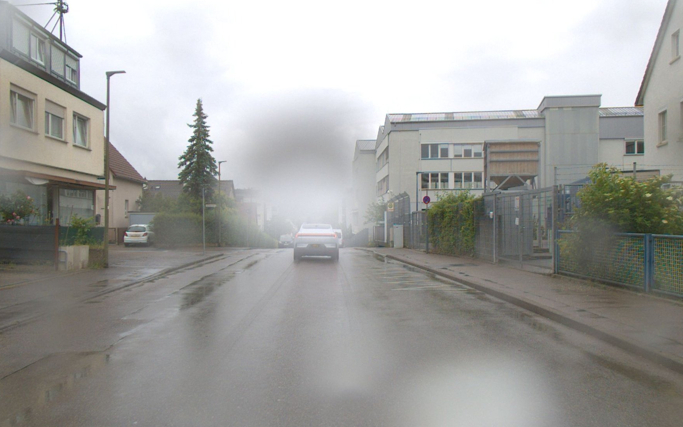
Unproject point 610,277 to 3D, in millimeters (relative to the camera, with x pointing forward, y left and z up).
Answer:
(13216, -5671, -1295)

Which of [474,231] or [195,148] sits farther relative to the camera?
[195,148]

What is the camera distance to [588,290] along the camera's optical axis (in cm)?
1283

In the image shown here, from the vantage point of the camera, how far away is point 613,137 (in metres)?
69.2

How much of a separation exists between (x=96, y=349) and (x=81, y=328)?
1.85 meters

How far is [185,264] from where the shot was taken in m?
23.3

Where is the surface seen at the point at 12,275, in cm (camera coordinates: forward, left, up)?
(1702, 885, -159)

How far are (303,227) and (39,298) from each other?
14839 millimetres

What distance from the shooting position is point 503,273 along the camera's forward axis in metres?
17.6

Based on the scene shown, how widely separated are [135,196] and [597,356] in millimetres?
52421

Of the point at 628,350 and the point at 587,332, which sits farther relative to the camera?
the point at 587,332

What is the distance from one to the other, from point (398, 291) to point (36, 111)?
16593mm

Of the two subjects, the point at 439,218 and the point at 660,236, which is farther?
the point at 439,218

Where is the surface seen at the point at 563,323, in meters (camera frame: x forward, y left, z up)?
(9.55, -3.38, -1.60)

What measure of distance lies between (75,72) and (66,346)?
947 inches

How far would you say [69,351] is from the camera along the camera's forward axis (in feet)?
25.5

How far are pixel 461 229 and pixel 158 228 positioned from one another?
2617 cm

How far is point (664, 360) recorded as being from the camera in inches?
270

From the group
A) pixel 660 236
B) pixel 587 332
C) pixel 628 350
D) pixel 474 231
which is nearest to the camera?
pixel 628 350

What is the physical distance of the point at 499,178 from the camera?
96.8 ft

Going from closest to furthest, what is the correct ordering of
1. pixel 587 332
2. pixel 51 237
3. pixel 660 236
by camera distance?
pixel 587 332, pixel 660 236, pixel 51 237

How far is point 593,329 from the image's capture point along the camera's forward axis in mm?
8633

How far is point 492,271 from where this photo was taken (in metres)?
18.3
